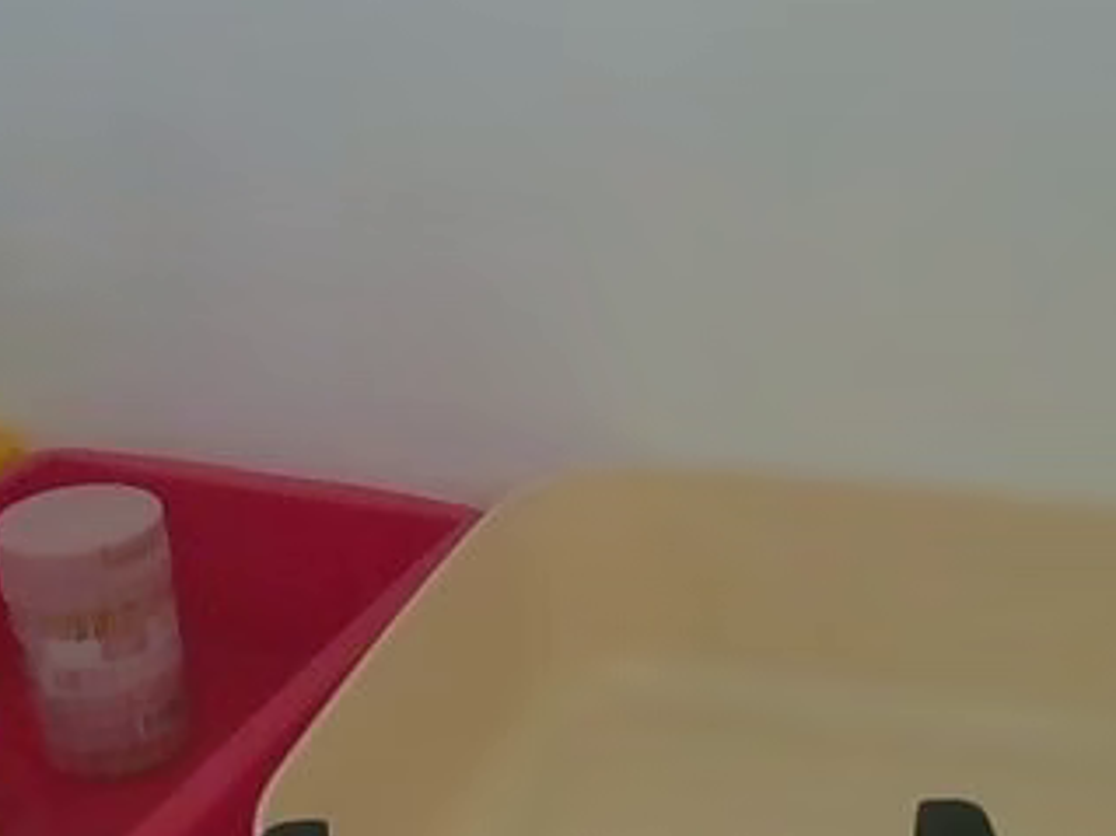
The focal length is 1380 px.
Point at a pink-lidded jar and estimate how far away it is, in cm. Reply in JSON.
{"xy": [85, 561], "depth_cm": 39.4}
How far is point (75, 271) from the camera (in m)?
0.502
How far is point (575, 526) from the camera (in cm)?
45.9
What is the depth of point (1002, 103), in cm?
38.6
